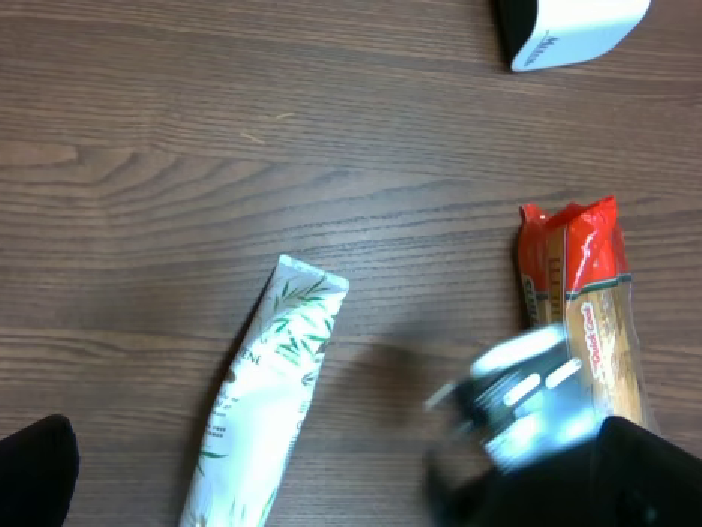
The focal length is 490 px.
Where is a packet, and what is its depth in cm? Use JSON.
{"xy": [263, 400], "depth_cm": 29.2}
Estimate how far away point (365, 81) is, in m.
0.359
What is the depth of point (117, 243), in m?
0.324
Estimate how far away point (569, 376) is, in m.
0.213
